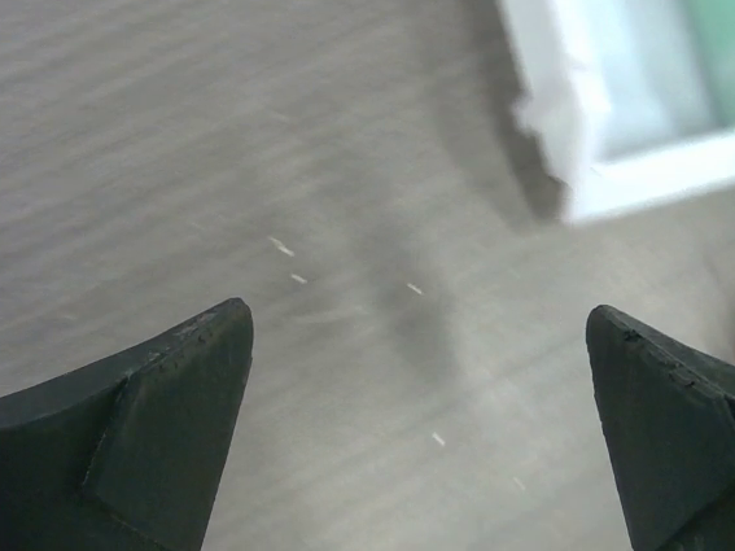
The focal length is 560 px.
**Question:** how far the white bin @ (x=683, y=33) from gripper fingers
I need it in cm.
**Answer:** 24.0 cm in a straight line.

